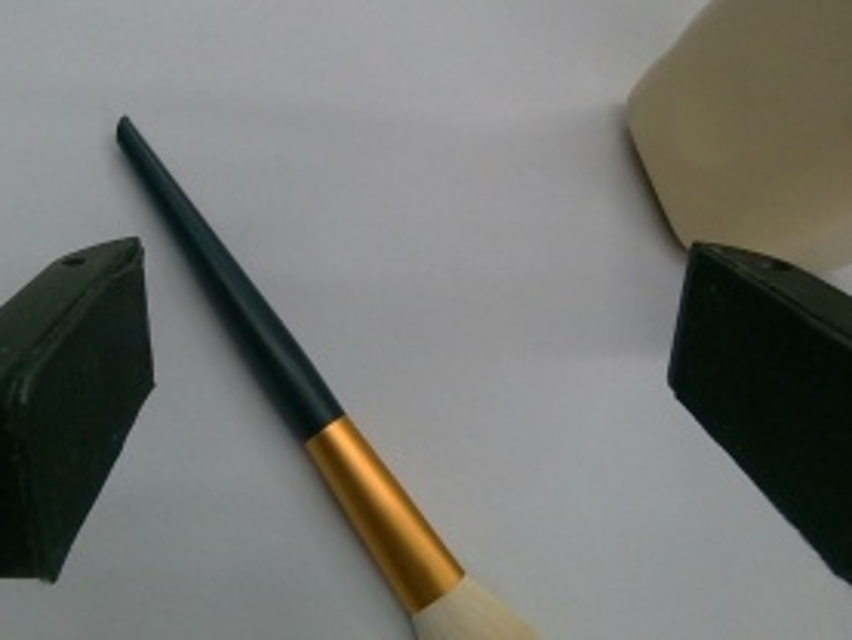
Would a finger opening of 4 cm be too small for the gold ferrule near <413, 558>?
no
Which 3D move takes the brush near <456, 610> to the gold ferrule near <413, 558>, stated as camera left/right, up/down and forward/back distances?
left 0.9 cm; up 1.0 cm; forward 0.5 cm
